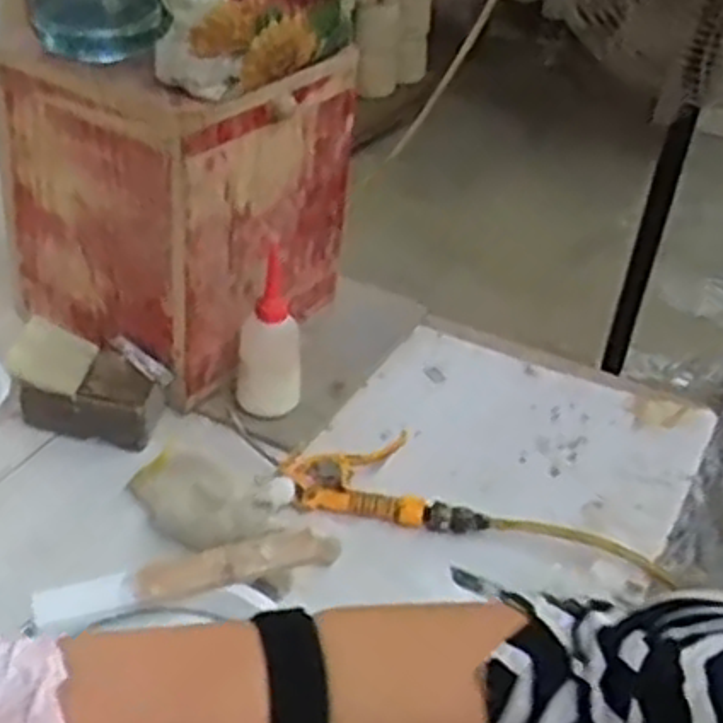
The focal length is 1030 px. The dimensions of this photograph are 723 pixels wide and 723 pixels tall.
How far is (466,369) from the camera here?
1086 millimetres

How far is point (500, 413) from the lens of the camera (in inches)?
40.86

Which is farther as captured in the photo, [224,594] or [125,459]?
[125,459]

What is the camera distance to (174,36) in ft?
2.67

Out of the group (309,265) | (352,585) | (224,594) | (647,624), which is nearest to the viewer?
(647,624)

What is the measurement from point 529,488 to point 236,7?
1.648ft

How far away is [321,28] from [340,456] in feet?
1.25

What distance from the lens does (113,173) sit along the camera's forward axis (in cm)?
88.9

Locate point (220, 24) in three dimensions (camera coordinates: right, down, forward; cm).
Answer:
(-11.1, -26.7, 80.0)

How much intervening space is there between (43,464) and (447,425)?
15.36 inches

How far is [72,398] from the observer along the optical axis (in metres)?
0.92

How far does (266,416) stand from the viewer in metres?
0.99

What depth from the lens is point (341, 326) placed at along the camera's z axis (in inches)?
42.77

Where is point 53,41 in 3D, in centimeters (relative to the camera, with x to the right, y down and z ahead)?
(-27.0, -28.1, 87.4)

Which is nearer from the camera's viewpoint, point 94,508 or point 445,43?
point 94,508

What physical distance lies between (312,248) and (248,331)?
150 mm

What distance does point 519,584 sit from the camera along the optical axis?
0.86 m

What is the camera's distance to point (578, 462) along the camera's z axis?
988 mm

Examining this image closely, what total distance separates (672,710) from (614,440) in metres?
0.69

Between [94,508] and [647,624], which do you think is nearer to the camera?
[647,624]

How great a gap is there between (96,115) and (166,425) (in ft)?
1.01

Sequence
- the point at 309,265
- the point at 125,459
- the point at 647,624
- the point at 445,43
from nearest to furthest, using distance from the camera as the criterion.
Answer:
the point at 647,624
the point at 125,459
the point at 309,265
the point at 445,43

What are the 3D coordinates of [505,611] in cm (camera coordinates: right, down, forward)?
(5.2, 9.0, 38.0)
